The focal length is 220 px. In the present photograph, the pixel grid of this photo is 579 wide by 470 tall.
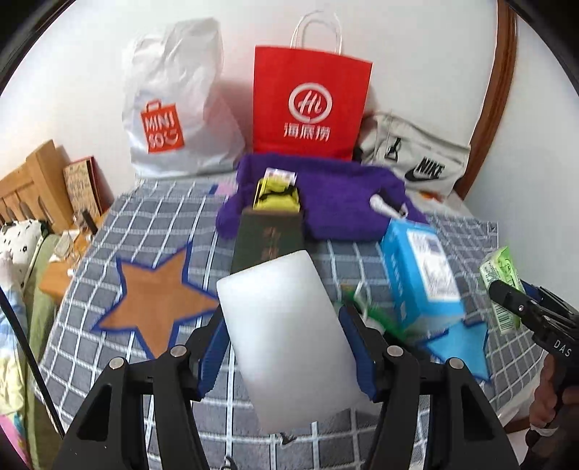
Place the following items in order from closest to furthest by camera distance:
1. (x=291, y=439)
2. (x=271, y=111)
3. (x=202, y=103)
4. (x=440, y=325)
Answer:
(x=291, y=439)
(x=440, y=325)
(x=202, y=103)
(x=271, y=111)

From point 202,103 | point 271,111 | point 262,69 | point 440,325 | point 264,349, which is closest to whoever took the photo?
point 264,349

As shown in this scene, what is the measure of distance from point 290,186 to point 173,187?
0.765 ft

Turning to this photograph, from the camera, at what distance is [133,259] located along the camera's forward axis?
274 mm

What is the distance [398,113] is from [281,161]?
30.1cm

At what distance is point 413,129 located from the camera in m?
0.401

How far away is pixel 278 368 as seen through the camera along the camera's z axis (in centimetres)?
8.4

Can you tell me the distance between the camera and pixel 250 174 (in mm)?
407

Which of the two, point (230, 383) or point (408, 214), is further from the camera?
point (408, 214)

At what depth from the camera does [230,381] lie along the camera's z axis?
19.5 centimetres

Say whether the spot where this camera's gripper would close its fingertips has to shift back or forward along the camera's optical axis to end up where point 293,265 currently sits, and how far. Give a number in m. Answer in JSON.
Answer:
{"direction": "back", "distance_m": 0.025}

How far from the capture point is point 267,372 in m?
0.083

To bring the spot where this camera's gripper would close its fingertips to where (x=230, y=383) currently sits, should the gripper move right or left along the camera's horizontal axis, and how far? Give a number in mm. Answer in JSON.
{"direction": "left", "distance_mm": 57}

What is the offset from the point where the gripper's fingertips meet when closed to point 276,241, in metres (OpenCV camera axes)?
(-0.010, -0.045, 0.115)

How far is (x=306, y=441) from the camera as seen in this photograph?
0.524 feet

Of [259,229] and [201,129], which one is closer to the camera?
[259,229]

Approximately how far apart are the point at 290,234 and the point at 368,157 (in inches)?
14.55

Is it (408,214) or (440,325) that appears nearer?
(440,325)

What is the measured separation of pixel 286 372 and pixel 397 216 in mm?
382

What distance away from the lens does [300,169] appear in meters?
0.451

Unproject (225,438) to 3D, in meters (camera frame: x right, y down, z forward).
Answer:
(-0.058, 0.182, 0.153)

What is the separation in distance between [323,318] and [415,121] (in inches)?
21.19

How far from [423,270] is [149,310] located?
1.144 ft

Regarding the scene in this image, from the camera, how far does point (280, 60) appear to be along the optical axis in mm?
299

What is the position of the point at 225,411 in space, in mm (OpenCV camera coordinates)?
(-61, 159, 174)

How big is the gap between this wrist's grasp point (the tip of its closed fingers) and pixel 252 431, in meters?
0.148

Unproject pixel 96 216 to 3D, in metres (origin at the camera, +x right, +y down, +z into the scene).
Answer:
(-0.656, -0.123, 0.557)
